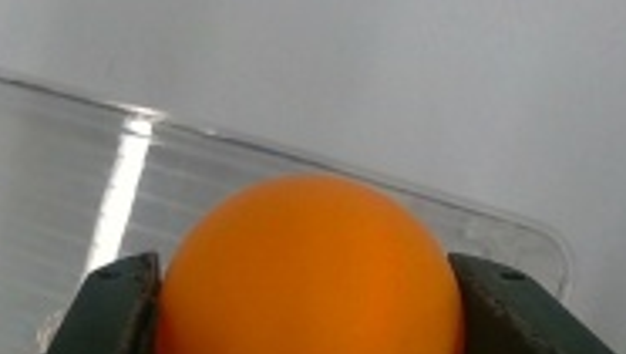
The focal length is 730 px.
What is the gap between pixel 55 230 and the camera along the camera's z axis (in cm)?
24.4

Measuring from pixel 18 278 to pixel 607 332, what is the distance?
0.632 feet

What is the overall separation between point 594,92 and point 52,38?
17.4cm

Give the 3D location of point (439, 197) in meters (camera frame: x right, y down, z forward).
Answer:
(0.038, 0.007, 0.232)

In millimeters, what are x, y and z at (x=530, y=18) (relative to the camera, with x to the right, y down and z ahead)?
(64, -46, 232)

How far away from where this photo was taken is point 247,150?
0.239 meters

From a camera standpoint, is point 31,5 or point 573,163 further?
point 31,5

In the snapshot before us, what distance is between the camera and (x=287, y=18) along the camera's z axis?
24.0 cm

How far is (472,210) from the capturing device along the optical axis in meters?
0.231

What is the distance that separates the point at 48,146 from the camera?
0.805ft

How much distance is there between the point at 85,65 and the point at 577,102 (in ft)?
0.513

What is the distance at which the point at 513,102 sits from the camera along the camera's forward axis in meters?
0.231

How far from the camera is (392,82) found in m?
0.236

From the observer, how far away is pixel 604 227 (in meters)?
0.227

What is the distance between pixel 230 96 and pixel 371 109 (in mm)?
46
